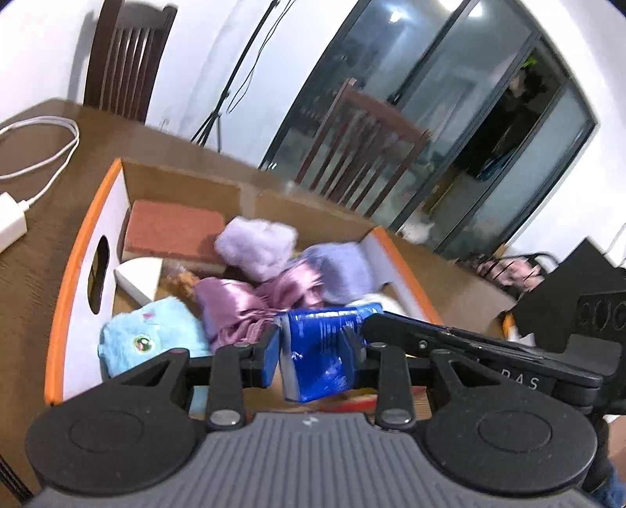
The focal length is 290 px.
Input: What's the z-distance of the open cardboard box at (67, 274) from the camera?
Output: 0.124 meters
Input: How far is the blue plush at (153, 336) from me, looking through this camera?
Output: 0.162 meters
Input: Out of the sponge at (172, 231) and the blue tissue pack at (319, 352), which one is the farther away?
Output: the sponge
